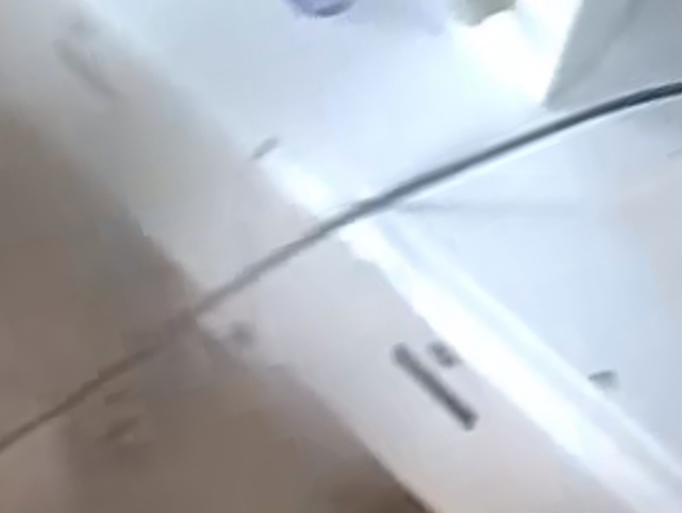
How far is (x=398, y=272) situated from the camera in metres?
1.11

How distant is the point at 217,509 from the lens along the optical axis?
5.234ft

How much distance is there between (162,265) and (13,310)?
212mm

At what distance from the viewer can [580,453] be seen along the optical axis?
1101 millimetres

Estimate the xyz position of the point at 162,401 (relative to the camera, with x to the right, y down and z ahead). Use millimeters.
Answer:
(-201, 162, 1584)

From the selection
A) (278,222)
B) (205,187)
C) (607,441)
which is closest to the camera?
(607,441)

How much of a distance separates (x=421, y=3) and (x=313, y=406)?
531mm

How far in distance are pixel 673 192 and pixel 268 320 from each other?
1.598ft

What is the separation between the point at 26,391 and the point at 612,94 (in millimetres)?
782

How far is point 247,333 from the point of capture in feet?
5.11

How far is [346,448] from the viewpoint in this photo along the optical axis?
4.941 ft

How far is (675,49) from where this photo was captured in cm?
117.1

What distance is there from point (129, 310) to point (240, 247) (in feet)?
1.00

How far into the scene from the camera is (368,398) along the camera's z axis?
1449 millimetres

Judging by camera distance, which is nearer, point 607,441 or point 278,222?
point 607,441

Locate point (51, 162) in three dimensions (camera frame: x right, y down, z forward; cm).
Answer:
(-33.4, -10.9, 160.8)

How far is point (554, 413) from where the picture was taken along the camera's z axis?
1.09m

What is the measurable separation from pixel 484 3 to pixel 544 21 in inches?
2.27

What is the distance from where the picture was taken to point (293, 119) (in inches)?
46.77

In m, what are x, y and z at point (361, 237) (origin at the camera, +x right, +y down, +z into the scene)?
(0.016, -0.015, 1.131)

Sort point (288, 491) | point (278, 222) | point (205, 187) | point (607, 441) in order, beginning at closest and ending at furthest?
point (607, 441) → point (278, 222) → point (205, 187) → point (288, 491)

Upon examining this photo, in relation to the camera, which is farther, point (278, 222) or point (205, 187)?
point (205, 187)
